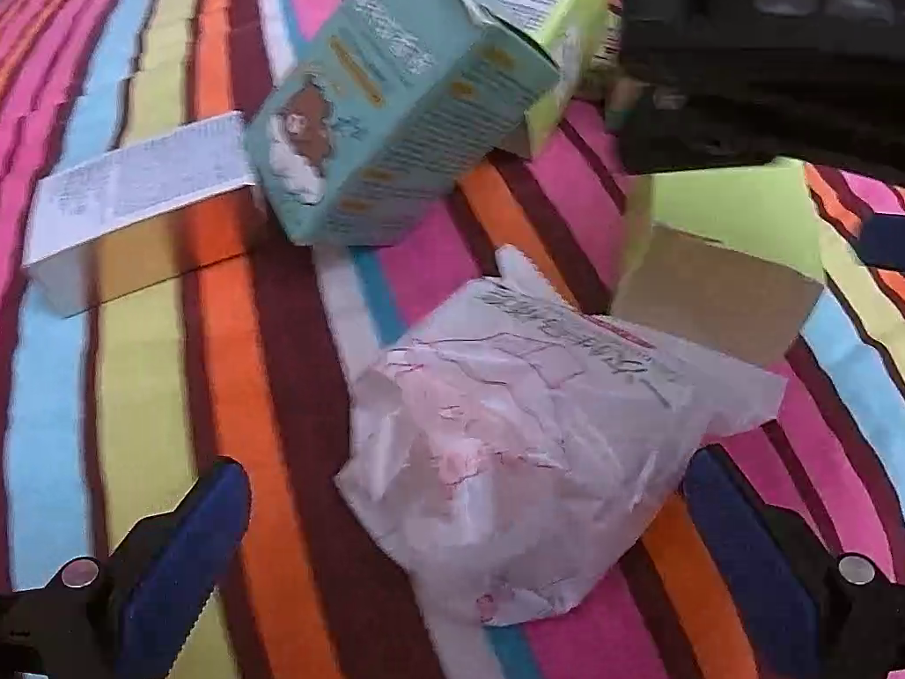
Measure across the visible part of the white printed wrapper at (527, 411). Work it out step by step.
Physical size ≈ 7.0 cm
Opposite edges: (433, 312), (643, 532)
Size in pixels = √((643 - 433)² + (532 - 312)²) = 304 px
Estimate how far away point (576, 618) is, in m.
0.11
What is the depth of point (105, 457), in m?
0.13
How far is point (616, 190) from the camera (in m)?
0.20
